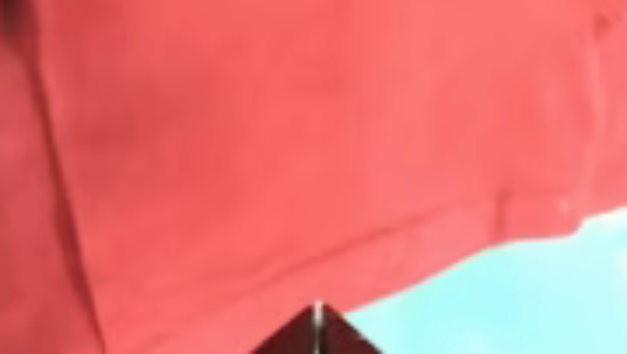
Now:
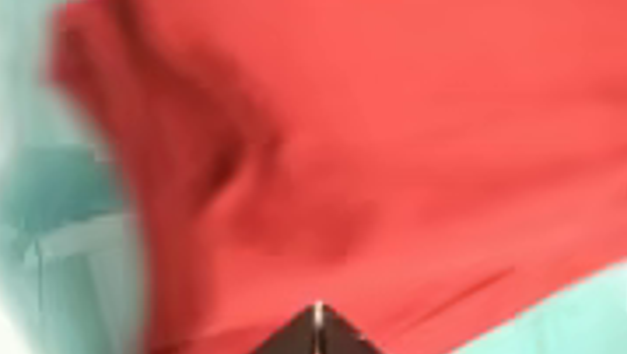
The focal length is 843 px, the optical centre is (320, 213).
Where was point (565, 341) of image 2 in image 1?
[472, 270]
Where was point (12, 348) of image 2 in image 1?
out of view
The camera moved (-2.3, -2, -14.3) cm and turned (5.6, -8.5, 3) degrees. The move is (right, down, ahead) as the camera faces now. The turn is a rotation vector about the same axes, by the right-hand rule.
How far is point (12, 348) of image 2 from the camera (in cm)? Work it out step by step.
Match in image 1: out of view, so can't triangulate
Estimated depth: about 35.0 cm
